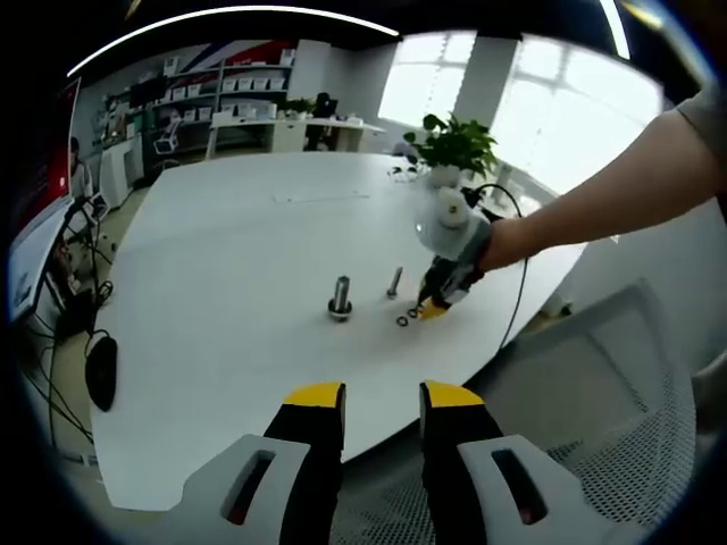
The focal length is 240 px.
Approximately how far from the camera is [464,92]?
2.540 metres

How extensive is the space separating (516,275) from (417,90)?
4115mm

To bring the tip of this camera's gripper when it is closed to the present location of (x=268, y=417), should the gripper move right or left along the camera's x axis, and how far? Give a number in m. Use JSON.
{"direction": "left", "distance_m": 0.118}

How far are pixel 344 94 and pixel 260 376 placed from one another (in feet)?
19.843

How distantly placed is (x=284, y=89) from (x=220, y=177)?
16.570ft

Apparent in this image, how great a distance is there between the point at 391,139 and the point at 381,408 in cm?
454.1

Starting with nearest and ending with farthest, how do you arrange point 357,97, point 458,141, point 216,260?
1. point 216,260
2. point 458,141
3. point 357,97

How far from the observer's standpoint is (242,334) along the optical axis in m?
0.284

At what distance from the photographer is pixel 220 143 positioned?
11.841ft

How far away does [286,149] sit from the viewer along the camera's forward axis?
8.663ft

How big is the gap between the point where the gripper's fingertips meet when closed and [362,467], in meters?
0.167

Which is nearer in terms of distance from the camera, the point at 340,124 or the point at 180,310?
the point at 180,310

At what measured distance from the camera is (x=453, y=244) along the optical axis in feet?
0.863

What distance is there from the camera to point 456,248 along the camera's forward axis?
0.872 ft

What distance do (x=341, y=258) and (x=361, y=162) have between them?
81.1cm

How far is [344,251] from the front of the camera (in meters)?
0.479

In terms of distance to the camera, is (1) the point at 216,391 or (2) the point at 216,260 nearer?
(1) the point at 216,391

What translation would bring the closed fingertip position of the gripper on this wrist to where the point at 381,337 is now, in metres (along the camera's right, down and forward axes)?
(0.007, 0.036, 0.212)

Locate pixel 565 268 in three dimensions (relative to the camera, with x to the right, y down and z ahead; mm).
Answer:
(721, -33, 722)

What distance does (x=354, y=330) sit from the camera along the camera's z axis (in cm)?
33.6

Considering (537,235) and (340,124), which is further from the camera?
(340,124)

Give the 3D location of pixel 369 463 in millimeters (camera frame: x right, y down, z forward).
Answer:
(-9, 199, 200)

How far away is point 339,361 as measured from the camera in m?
0.293

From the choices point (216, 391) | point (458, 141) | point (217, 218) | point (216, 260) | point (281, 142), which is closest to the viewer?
point (216, 391)

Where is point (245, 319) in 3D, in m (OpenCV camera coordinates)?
(-0.187, 0.061, 0.302)

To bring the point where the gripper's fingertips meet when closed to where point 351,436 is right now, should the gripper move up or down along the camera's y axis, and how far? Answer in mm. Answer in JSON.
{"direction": "down", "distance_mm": 124}

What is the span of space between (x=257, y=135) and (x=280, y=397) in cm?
527.8
